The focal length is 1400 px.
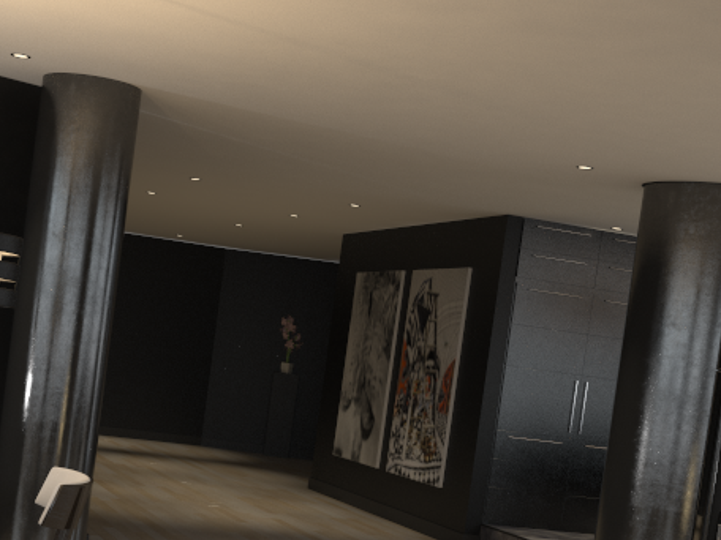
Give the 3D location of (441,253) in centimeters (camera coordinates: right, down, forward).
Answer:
(71, -14, 1253)

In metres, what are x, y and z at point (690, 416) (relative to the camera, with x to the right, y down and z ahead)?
(1.98, 0.89, 8.58)

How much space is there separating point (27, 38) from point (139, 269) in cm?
1198

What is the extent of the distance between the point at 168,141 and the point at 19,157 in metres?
1.82

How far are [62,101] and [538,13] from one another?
3.18 meters

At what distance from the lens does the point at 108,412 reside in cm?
1846

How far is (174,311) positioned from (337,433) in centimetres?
534

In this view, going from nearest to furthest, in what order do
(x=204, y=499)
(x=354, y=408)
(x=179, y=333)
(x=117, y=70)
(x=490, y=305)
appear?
(x=117, y=70) → (x=490, y=305) → (x=204, y=499) → (x=354, y=408) → (x=179, y=333)

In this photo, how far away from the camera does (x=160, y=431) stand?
61.4 feet

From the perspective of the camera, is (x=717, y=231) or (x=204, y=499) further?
(x=204, y=499)

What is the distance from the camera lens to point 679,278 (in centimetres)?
871

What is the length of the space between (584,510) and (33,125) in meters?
5.93

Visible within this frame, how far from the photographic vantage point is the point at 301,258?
19185mm

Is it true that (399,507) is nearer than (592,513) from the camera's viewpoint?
No

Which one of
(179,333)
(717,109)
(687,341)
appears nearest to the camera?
(717,109)

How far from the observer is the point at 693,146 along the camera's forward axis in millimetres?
7588

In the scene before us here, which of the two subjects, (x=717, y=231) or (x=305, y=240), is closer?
(x=717, y=231)

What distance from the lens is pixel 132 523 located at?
10.1m

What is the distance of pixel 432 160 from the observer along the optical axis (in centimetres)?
913

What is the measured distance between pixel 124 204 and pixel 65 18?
1.65m

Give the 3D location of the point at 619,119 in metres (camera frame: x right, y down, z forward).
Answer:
(1.26, -0.73, 7.11)

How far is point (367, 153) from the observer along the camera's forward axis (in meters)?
9.19

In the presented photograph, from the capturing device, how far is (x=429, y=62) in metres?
6.33
